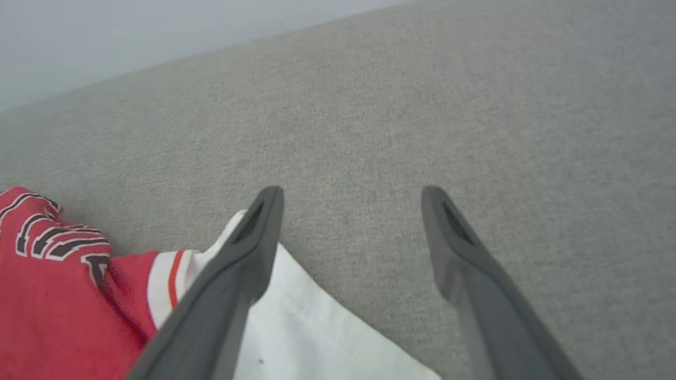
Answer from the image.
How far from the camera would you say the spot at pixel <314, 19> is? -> Around 21.5 inches.
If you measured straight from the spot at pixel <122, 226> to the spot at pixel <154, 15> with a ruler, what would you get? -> Close to 17.7 inches.
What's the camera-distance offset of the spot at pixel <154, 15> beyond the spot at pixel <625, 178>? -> My estimate is 14.4 inches.
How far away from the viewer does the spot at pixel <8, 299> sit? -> The depth is 7.2 inches.
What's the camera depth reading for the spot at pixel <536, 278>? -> The depth is 6.3 inches.
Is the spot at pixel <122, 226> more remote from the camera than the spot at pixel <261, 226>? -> yep
